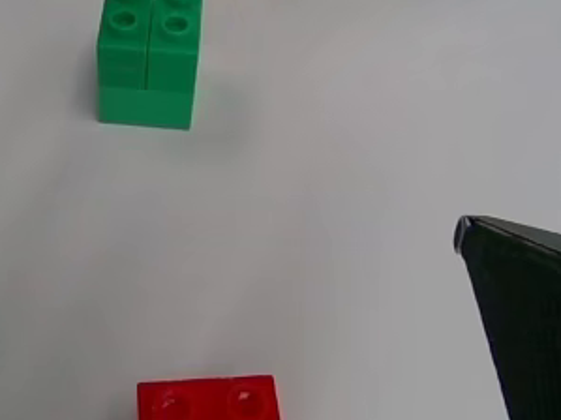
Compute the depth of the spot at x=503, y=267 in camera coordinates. About 9.5 cm
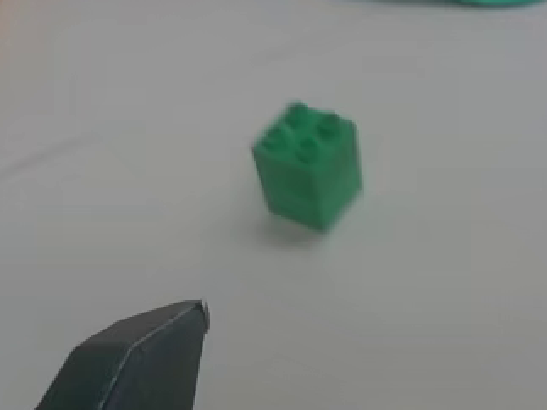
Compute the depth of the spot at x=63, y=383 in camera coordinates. About 7.1 cm
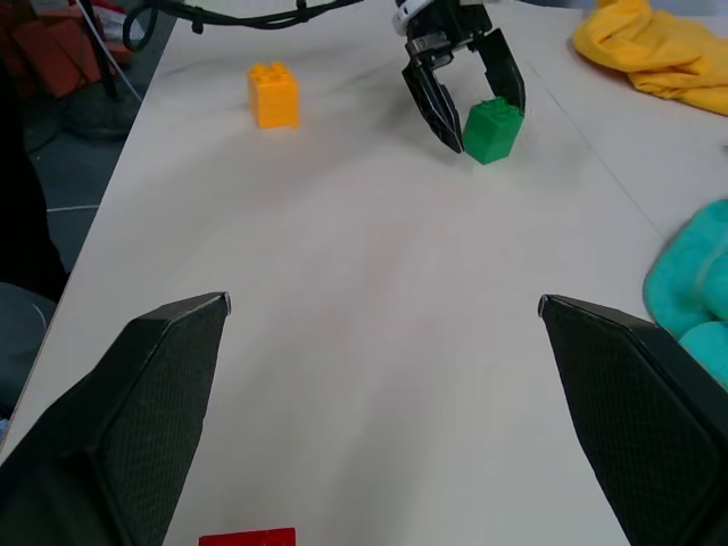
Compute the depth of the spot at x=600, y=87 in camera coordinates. About 49.6 cm
